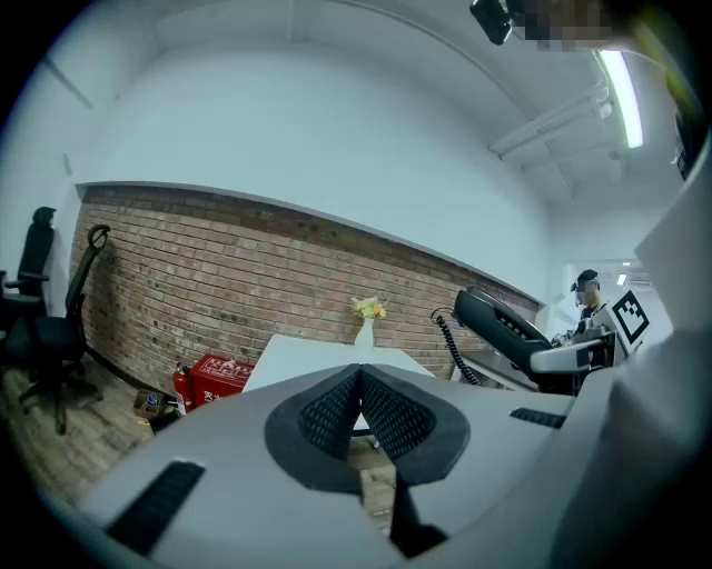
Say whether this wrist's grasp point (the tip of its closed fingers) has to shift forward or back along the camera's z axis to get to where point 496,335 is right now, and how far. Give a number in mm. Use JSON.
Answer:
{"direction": "forward", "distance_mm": 72}

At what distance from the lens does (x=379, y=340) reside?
40.26 inches

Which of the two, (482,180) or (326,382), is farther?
(482,180)

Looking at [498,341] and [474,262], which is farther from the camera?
[474,262]

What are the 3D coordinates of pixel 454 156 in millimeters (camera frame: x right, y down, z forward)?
(752, -992, 1003)

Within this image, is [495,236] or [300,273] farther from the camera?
[495,236]

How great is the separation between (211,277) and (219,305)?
154 millimetres

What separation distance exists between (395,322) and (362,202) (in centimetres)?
74.4

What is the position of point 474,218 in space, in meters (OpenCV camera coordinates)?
(0.880, -0.494, 1.063)

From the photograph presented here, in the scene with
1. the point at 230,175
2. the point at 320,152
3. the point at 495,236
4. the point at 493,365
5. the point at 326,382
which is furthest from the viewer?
the point at 495,236

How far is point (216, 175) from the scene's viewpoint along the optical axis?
1.920 feet

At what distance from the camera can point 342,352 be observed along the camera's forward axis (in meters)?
0.83

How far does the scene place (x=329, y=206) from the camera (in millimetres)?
763

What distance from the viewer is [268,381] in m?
0.45

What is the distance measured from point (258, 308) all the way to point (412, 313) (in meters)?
0.94

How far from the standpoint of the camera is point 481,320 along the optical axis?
0.20m

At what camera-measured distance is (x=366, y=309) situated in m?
0.88

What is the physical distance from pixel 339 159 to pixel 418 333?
118.6 centimetres

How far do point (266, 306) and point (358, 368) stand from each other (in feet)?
2.86

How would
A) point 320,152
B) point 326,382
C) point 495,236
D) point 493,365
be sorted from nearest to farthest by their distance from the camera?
point 326,382 → point 320,152 → point 493,365 → point 495,236

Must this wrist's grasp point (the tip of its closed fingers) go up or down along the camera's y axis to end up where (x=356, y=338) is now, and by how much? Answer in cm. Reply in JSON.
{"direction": "down", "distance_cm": 24.8}

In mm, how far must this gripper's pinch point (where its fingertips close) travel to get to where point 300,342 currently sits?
824

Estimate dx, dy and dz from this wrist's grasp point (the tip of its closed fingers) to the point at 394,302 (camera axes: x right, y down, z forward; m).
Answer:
(0.228, 0.066, 0.934)

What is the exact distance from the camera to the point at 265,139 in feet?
2.09

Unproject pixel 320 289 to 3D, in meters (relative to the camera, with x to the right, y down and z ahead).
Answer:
(-0.198, 0.030, 0.908)

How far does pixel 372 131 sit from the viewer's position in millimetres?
802

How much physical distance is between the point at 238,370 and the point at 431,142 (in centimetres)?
186.6
